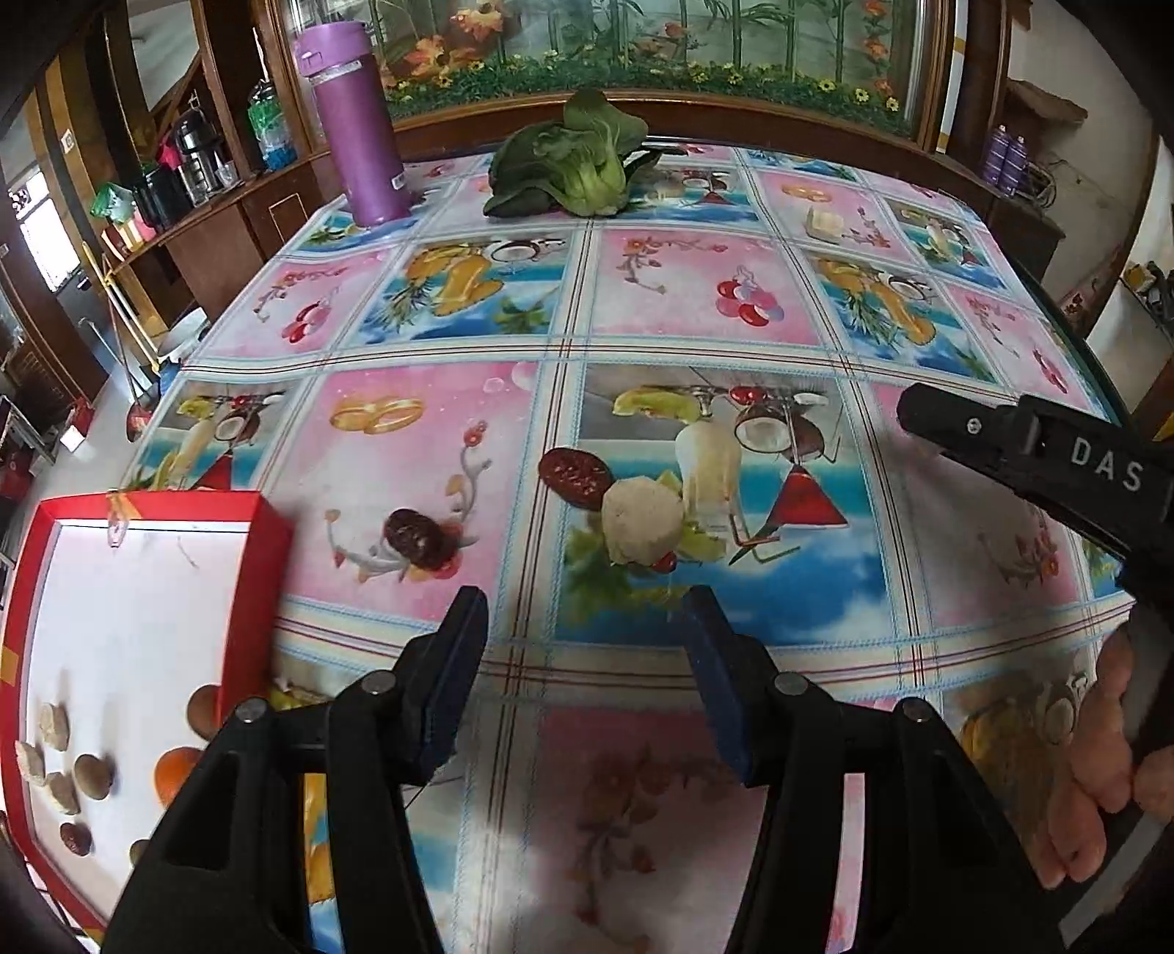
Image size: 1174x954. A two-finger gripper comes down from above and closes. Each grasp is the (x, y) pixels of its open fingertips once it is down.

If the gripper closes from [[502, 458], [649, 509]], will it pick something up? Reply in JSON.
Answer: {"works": false, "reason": "finger_hits_object"}

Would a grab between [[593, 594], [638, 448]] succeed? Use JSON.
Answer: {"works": true}

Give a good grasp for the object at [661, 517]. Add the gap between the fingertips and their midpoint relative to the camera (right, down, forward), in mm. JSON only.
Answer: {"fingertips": [[564, 565], [643, 461]], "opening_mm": 51, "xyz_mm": [9, 9, 161]}

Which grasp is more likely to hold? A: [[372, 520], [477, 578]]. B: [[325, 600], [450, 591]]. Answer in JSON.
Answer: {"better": "A", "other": "misses"}

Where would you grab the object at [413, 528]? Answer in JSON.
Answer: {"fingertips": [[392, 589], [448, 505]]}

